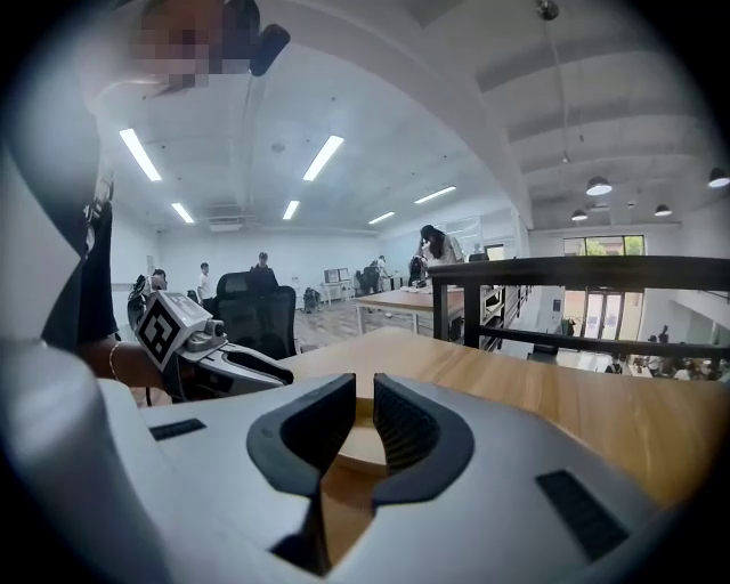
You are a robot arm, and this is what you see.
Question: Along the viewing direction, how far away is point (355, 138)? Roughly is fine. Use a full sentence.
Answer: The distance between the lens and point (355, 138) is 278 centimeters.

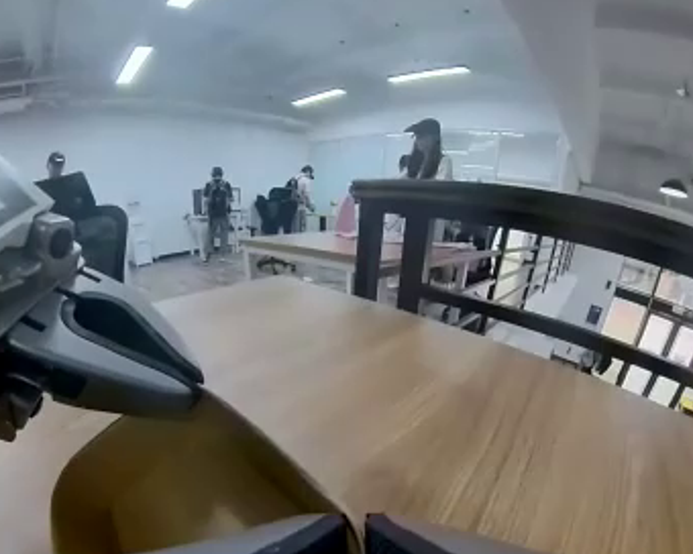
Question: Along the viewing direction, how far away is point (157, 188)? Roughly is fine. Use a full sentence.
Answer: The distance between the lens and point (157, 188) is 519 centimeters.

